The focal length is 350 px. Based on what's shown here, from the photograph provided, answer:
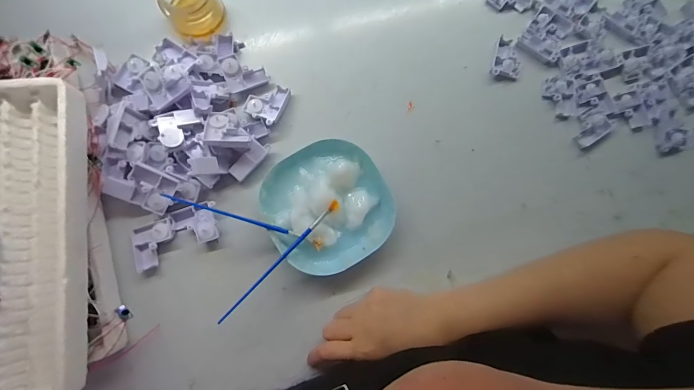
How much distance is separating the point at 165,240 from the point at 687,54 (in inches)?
25.44

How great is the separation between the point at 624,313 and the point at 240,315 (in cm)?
35.2

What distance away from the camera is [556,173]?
15.99 inches

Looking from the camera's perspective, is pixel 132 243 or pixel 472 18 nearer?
pixel 132 243

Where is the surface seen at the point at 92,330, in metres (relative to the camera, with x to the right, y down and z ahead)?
(-0.241, 0.128, 0.329)

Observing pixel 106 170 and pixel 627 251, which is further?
pixel 106 170

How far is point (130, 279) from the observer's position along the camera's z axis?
14.46 inches

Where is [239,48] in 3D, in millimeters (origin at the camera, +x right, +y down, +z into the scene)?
(-129, -176, 418)

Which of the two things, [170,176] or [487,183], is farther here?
[487,183]

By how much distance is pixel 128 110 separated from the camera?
0.364 meters

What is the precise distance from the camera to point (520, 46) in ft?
1.397

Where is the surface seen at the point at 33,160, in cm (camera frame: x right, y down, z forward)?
(-28.2, -3.1, 31.3)

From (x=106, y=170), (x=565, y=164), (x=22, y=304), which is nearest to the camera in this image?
(x=22, y=304)

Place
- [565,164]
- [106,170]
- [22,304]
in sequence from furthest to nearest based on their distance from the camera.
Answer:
[565,164] → [106,170] → [22,304]

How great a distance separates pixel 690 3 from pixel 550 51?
21.4 centimetres

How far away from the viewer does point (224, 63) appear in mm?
391

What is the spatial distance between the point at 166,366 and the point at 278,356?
0.114m

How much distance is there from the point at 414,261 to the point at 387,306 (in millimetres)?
73

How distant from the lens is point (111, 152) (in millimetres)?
368

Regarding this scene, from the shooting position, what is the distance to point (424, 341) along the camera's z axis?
1.092 ft

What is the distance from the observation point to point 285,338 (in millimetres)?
370

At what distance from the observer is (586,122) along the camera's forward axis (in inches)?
16.25

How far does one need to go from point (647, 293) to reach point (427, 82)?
292 millimetres
